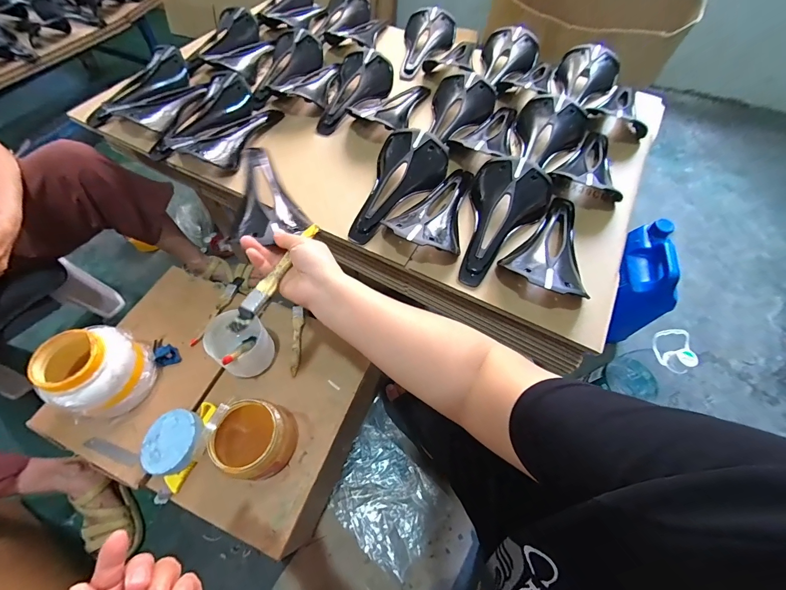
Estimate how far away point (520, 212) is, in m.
0.521
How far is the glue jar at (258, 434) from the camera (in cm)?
53.4
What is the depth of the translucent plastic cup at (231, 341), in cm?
61.2
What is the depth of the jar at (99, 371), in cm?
56.8
